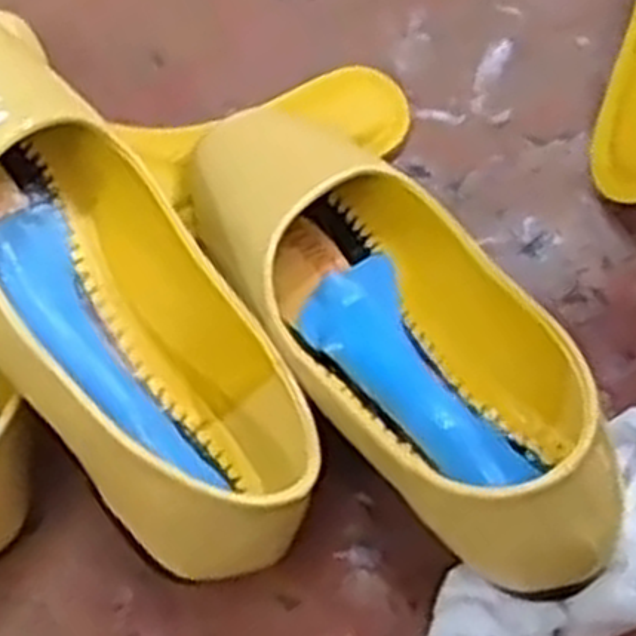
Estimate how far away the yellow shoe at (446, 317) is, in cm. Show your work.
Edge pixels: (209, 126), (612, 560)
True size across the line of sight ≈ 23.2 cm
Size in the image = √((612 − 209)² + (560 − 126)²) = 592 px
Focal length ≈ 1170 px
Depth = focal length × true size ÷ size in the image = 1170 × 23.2 ÷ 592 = 45.9 cm
